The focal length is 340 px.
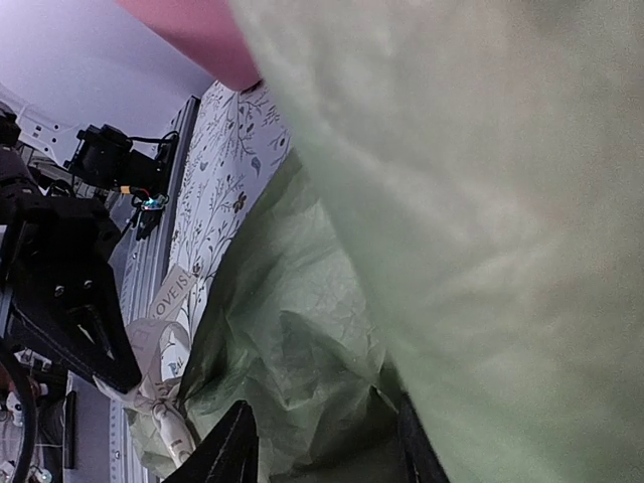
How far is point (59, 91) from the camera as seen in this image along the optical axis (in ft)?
1.739

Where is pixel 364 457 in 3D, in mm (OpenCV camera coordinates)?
(14, 74, 101)

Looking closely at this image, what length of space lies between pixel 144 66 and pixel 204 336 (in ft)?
2.000

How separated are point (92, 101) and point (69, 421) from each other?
654 millimetres

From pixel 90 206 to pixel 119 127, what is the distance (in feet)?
2.012

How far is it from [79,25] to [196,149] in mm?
382

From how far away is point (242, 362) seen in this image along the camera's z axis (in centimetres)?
14.4

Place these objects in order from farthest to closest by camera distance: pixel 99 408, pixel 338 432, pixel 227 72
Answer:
pixel 99 408
pixel 227 72
pixel 338 432

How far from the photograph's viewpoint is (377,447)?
0.336 feet

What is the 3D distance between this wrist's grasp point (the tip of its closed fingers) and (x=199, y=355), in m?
0.092

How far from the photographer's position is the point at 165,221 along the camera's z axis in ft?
1.358

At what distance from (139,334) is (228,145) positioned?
243mm

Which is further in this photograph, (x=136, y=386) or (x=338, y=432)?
(x=136, y=386)

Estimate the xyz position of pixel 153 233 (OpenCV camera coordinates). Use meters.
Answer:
(-0.236, -0.008, 0.436)

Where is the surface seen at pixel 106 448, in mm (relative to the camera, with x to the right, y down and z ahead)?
(-283, 271, 327)

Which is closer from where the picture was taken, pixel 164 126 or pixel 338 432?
pixel 338 432

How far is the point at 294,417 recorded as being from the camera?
110 millimetres

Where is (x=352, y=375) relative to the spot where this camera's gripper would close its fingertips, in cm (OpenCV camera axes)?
(0.8, -0.7, 1.5)

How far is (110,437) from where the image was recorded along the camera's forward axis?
0.325 m

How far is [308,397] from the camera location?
0.366 ft

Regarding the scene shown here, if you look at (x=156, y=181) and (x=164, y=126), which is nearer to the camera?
(x=156, y=181)

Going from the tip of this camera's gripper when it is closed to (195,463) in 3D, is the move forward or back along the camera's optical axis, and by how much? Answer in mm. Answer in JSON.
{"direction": "back", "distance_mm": 34}

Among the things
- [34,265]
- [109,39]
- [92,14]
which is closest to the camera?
[34,265]

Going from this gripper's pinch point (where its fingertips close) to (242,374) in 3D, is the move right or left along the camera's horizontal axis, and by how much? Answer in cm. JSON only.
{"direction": "left", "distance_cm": 3.8}

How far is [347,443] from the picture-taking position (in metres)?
0.101

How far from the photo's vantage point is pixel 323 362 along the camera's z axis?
4.54 inches

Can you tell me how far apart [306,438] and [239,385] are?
49 mm
